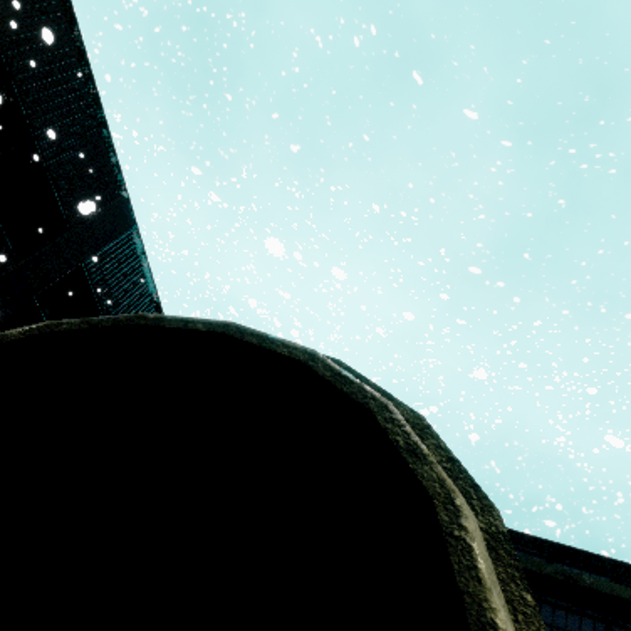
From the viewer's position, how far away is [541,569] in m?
7.95

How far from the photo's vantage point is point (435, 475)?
3.64 feet

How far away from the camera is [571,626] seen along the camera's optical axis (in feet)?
24.5

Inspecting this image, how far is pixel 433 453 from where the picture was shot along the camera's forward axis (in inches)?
51.2

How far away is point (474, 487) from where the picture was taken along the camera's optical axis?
1.21m

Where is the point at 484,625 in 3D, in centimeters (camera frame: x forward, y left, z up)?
(85, -29, -52)

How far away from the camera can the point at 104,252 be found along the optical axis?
55.7 feet

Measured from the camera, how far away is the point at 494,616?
33.9 inches

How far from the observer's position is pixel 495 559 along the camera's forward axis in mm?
1060

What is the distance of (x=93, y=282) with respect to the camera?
54.8ft
